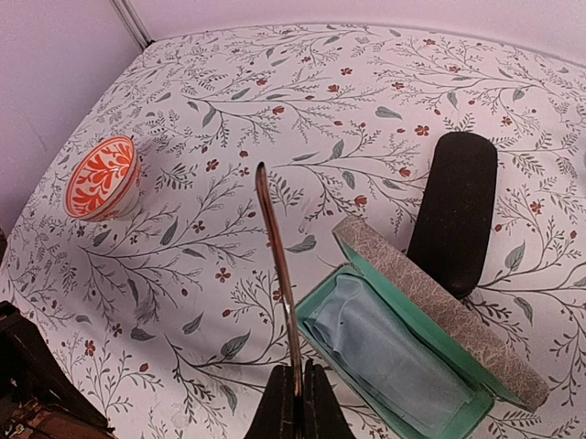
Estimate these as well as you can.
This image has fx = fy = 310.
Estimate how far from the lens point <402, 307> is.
Around 178 mm

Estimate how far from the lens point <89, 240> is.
Around 340 mm

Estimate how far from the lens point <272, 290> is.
Around 257 mm

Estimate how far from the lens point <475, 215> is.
Around 207 mm

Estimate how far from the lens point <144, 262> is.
Around 303 mm

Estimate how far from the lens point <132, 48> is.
Around 638 mm

